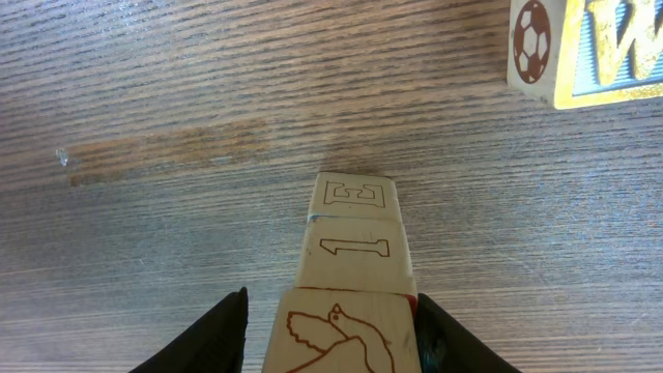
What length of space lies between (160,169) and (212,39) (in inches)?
2.29

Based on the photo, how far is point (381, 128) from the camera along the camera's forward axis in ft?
0.399

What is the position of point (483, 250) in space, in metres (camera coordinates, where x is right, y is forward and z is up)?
(0.066, 0.144, -0.028)

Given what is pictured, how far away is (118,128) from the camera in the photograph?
0.427ft

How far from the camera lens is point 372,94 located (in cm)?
11.6

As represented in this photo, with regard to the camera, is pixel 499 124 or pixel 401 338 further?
pixel 499 124

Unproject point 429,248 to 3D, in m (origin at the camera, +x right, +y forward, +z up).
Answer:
(0.044, 0.145, -0.027)

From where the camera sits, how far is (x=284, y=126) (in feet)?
0.408

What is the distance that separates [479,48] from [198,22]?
0.299 ft

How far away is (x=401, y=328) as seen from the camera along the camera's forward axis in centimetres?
7.1

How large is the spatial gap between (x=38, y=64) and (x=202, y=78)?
0.200 feet

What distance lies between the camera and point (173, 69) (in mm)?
117

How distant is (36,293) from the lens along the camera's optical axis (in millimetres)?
182

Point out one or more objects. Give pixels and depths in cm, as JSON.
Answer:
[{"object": "tower", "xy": [350, 249], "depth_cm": 9.1}]

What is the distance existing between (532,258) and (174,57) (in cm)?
16.3

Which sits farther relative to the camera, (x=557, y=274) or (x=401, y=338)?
(x=557, y=274)

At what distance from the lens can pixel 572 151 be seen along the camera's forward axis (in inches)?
4.72
